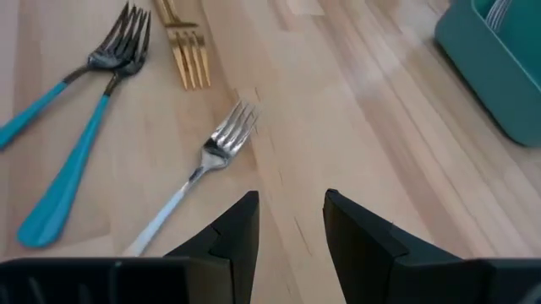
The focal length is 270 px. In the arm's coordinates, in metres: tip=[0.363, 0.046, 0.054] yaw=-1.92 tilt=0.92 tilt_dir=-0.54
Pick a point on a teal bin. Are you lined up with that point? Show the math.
Teal bin: pixel (496, 59)
Spot straight below the gripper: (260, 238)
Offset right in the image ≈ 0.223 m
Offset up in the image ≈ 0.174 m
Image right, in the arm's axes = (cos(yaw), sin(yaw)) = (cos(-1.92), sin(-1.92)) = (-0.342, -0.940)
Image up, in the arm's axes = (-sin(yaw), cos(yaw)) = (0.940, -0.342)
Move = offset right × image right + offset up × image up = 0.223 × (-0.342, -0.940) + 0.174 × (0.940, -0.342) = (0.087, -0.269) m
Goal = tip + move = (0.363, 0.046) + (0.087, -0.269) = (0.450, -0.223) m
Length of the move = √(0.087² + (-0.269)²) = 0.283 m
Lined up (within 0.02 m)? 0.283 ≥ 0.02, so no
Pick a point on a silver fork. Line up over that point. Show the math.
Silver fork: pixel (222, 146)
Spot straight below the gripper: (260, 238)
Offset right in the image ≈ -0.029 m
Offset up in the image ≈ 0.059 m
Image right, in the arm's axes = (cos(yaw), sin(yaw)) = (cos(-1.92), sin(-1.92)) = (-0.342, -0.940)
Image up, in the arm's axes = (-sin(yaw), cos(yaw)) = (0.940, -0.342)
Move = offset right × image right + offset up × image up = -0.029 × (-0.342, -0.940) + 0.059 × (0.940, -0.342) = (0.065, 0.007) m
Goal = tip + move = (0.363, 0.046) + (0.065, 0.007) = (0.428, 0.053) m
Length of the move = √(0.065² + 0.007²) = 0.065 m
Lined up already (within 0.02 m)? 0.065 ≥ 0.02, so no
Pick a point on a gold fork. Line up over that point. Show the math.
Gold fork: pixel (188, 46)
Spot straight below the gripper: (260, 238)
Offset right in the image ≈ -0.063 m
Offset up in the image ≈ 0.135 m
Image right, in the arm's axes = (cos(yaw), sin(yaw)) = (cos(-1.92), sin(-1.92)) = (-0.342, -0.940)
Image up, in the arm's axes = (-sin(yaw), cos(yaw)) = (0.940, -0.342)
Move = offset right × image right + offset up × image up = -0.063 × (-0.342, -0.940) + 0.135 × (0.940, -0.342) = (0.148, 0.013) m
Goal = tip + move = (0.363, 0.046) + (0.148, 0.013) = (0.511, 0.059) m
Length of the move = √(0.148² + 0.013²) = 0.149 m
Lined up already (within 0.02 m)? 0.149 ≥ 0.02, so no
